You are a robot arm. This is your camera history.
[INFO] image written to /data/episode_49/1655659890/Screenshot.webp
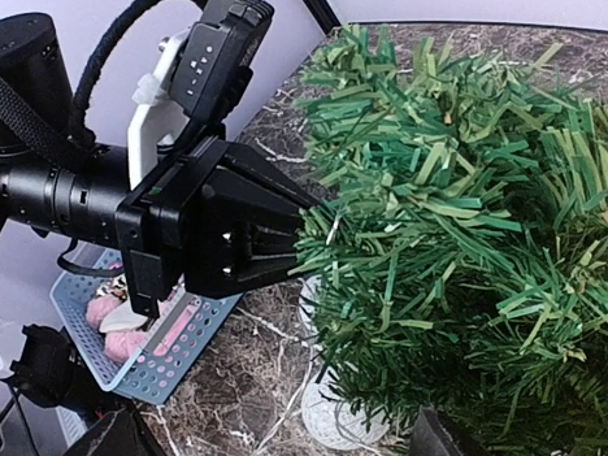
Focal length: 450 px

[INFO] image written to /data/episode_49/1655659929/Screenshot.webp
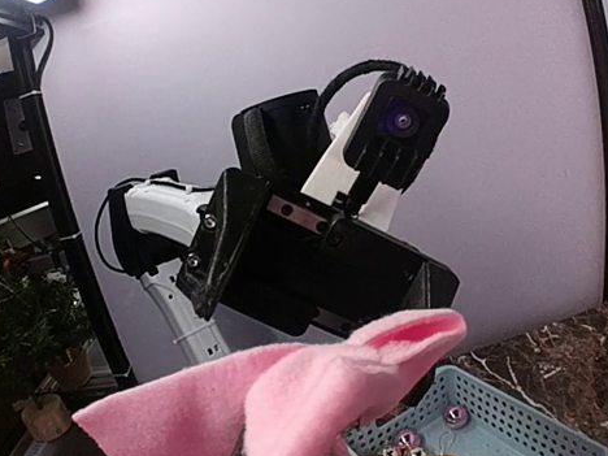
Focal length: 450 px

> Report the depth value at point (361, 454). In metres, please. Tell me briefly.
Approximately 0.554 m.
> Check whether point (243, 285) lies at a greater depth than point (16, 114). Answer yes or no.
no
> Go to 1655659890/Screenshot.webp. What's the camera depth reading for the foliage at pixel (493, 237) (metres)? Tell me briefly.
That's 0.097 m.
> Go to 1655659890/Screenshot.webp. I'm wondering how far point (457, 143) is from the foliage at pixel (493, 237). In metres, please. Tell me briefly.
Around 0.023 m.
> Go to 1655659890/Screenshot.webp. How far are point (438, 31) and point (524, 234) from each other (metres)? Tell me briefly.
Straight line: 0.626 m.
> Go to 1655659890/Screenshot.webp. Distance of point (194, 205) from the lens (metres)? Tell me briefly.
Around 0.185 m.
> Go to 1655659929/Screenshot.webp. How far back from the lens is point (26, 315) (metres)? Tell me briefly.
Roughly 0.649 m.
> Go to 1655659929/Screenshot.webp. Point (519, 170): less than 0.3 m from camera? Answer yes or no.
no
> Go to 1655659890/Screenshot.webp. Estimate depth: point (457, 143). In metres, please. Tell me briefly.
Looks like 0.096 m.
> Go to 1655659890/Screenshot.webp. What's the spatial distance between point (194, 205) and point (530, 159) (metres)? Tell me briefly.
That's roughly 0.134 m.
